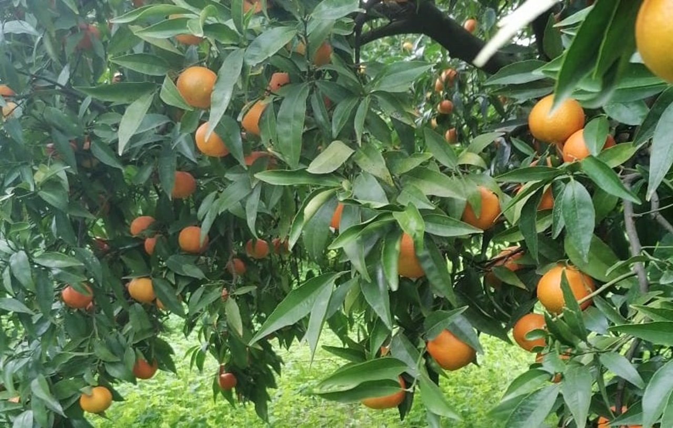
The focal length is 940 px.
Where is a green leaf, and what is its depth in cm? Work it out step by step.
Location: (296, 305)
Opposite edges: (250, 343), (345, 272)
Apparent size = √((345 − 250)² + (343 − 272)²) = 119 px
Actual size ≈ 12.2 cm
Depth = focal length × actual size / apparent size = 940 × 12.2 / 119 = 96.4 cm
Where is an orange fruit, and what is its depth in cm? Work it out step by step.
Location: (555, 290)
Opposite edges: (538, 294), (592, 279)
Apparent size = √((592 − 538)² + (294 − 279)²) = 56 px
Actual size ≈ 6.2 cm
Depth = focal length × actual size / apparent size = 940 × 6.2 / 56 = 104.1 cm
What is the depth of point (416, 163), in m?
1.04
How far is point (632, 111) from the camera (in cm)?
99.0
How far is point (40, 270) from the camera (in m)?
1.34
